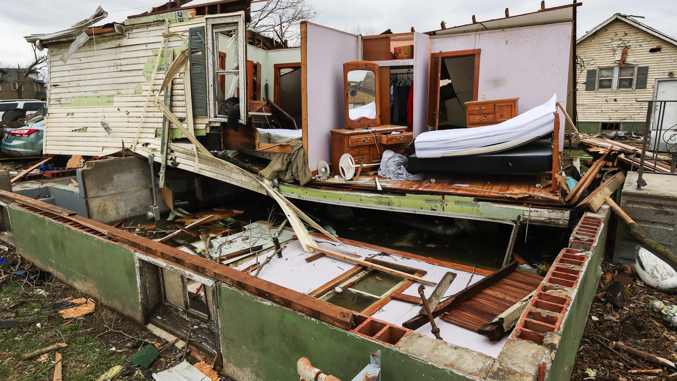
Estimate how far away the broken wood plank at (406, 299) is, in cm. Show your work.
Edges: (391, 294), (422, 301)
Physical size ≈ 31.5 cm
Size in the image = sqrt((422 - 391)^2 + (301 - 294)^2) = 32 px
Focal length ≈ 390 px
Depth = focal length * physical size / size in the image = 390 * 31.5 / 32 = 383.9 cm
